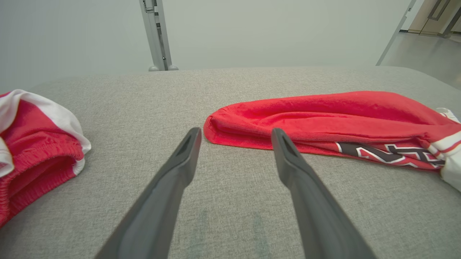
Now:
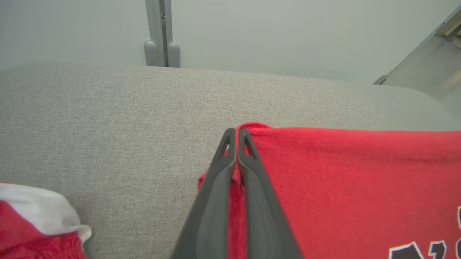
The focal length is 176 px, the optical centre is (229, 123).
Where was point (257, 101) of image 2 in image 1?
[232, 78]
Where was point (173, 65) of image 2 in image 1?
hidden
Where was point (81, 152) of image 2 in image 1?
[90, 111]
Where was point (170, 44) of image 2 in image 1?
[170, 66]
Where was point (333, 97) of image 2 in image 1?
[303, 72]
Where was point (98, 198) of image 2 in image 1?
[99, 133]
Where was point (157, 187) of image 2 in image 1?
[144, 124]
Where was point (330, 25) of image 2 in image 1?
[302, 30]
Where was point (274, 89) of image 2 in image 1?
[249, 71]
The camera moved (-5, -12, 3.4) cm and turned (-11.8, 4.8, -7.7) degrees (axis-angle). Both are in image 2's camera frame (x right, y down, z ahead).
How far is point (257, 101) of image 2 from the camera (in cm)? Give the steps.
Same point in image 1: (232, 78)
Lens distortion: small
Without the rotation = (232, 78) rotated by (11.8, -4.8, 7.7) degrees = (226, 37)
Parallax in y = 37 - 101 = -64 px
Pixels from centre = 37 - 123 = -86 px
Depth = (focal length * move down - pixels from centre * move ahead) / parallax = (176 * (-12) - (-86) * 3.4) / (-64) = (-2112 - (-292.4)) / (-64) = -1819.6 / (-64) = 28.4 cm
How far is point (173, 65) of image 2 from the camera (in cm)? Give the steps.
Same point in image 1: hidden, so can't triangulate
Estimated depth ≈ 58.8 cm
